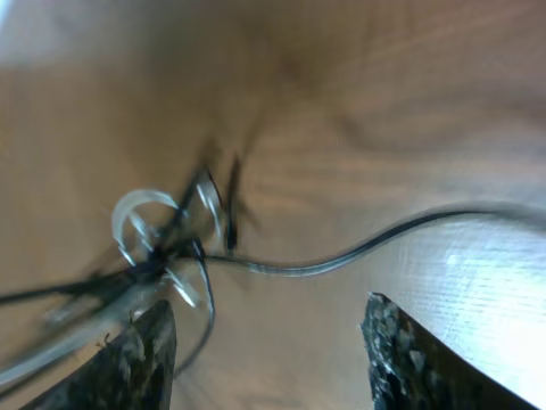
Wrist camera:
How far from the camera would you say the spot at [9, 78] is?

588 mm

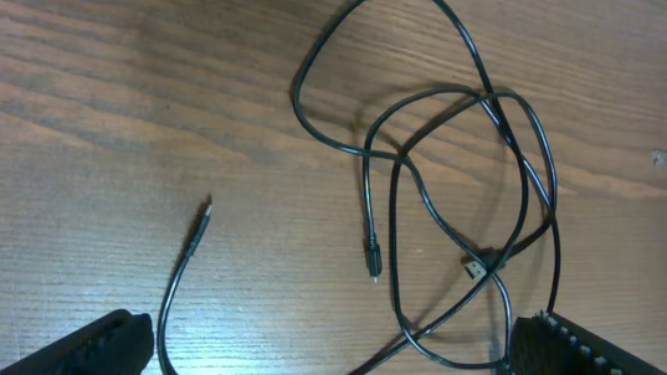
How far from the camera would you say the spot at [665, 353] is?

403 mm

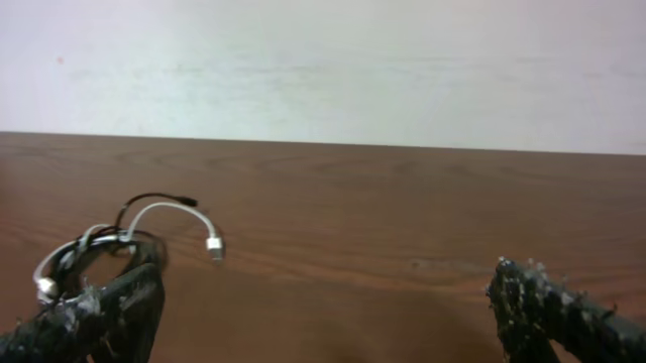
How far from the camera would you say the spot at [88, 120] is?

729 mm

